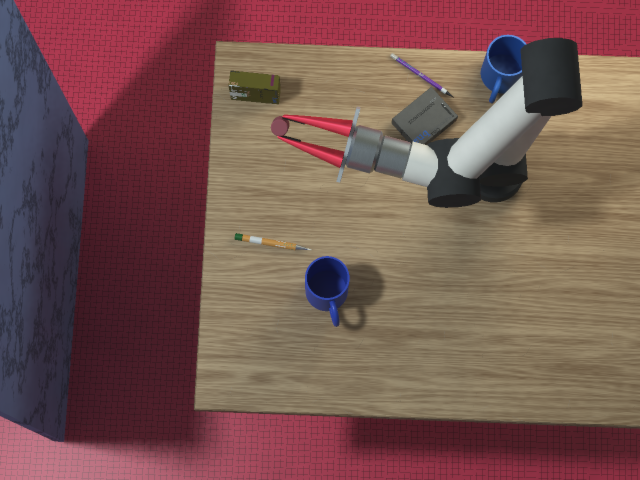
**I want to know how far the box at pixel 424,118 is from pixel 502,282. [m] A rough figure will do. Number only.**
0.3

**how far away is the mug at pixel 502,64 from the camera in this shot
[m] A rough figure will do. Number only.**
2.4

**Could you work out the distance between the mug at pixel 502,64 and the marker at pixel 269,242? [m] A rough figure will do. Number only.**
0.5

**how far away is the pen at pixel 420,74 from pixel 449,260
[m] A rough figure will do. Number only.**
0.3

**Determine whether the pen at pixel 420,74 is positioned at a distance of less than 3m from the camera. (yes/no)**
yes

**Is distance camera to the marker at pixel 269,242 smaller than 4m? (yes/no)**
yes

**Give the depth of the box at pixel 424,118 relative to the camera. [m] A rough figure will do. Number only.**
2.3

